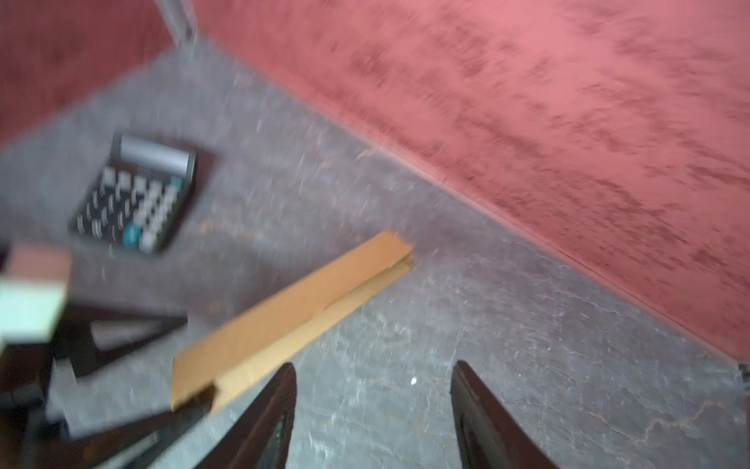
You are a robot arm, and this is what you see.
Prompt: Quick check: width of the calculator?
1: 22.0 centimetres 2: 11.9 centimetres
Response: 2

